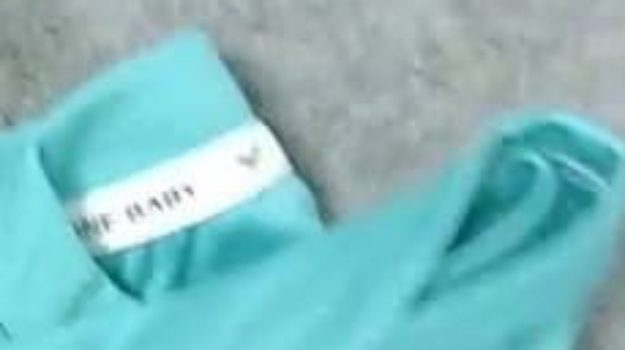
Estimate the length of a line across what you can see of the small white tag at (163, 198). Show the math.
Real span ≈ 3.7 cm
Edge pixels: (80, 234), (281, 148)
Apparent span = √((281 - 80)² + (234 - 148)²) = 219 px
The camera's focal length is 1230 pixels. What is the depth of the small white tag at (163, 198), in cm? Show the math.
Distance = focal length · real span / apparent span = 1230 · 3.7 / 219 = 20.8 cm
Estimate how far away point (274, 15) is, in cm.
22.9
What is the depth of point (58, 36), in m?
0.224
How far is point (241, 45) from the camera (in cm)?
22.8
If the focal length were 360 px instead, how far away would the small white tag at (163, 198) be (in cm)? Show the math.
Distance = focal length · real span / apparent span = 360 · 3.7 / 219 = 6.1 cm
